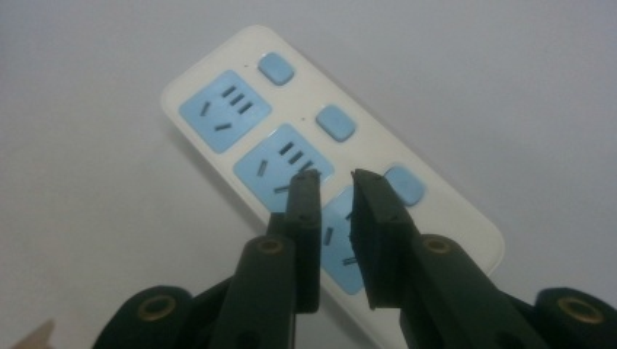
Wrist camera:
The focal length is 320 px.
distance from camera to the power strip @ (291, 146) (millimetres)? 146 mm.
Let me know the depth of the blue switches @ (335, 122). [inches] 5.8 in.
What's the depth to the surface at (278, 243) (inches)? 2.8 in.
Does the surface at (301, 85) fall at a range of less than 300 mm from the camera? Yep.
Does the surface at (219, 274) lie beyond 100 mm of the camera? Yep.
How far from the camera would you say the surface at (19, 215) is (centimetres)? 16.9 cm.
